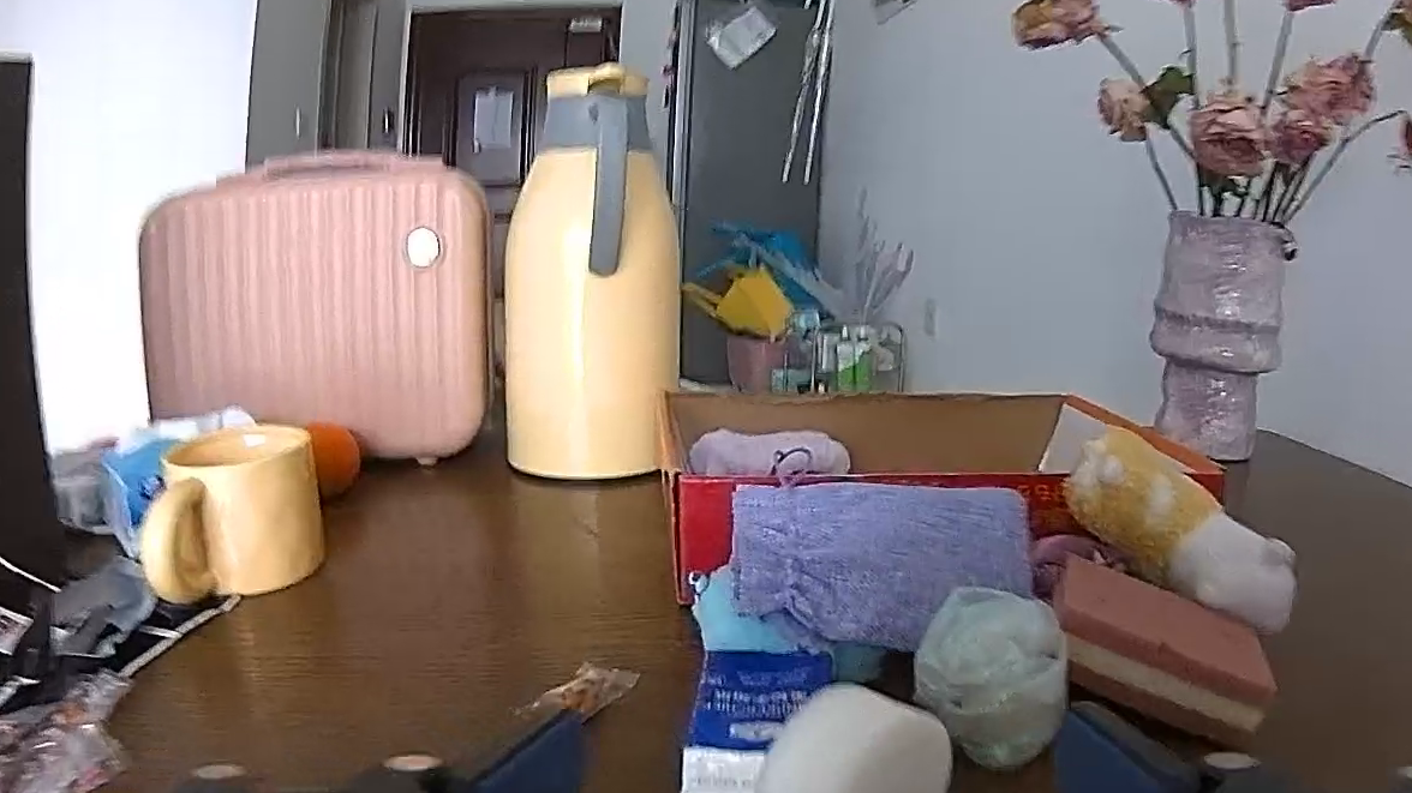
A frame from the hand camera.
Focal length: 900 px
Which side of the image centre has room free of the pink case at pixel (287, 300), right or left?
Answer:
right
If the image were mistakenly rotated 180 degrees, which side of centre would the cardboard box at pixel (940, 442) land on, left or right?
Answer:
left
